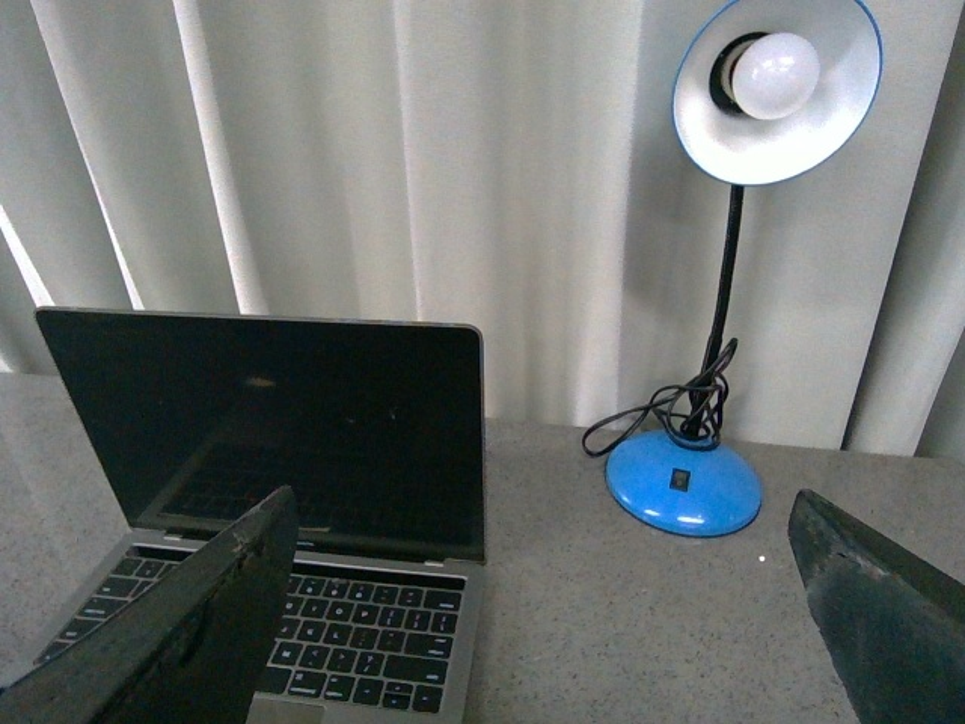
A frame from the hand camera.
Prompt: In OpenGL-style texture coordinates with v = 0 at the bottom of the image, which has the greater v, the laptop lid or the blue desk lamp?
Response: The blue desk lamp.

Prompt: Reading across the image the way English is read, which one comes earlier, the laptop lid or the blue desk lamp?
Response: The laptop lid.

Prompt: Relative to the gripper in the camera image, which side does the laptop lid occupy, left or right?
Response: Left.

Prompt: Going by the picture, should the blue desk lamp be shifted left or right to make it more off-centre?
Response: Right.

